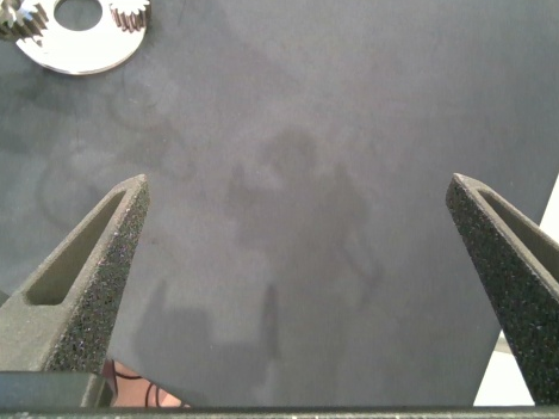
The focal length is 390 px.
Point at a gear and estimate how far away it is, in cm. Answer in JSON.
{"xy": [123, 14], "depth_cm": 38.5}
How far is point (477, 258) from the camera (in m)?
0.108
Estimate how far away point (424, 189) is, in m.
0.437
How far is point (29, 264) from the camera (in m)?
0.348
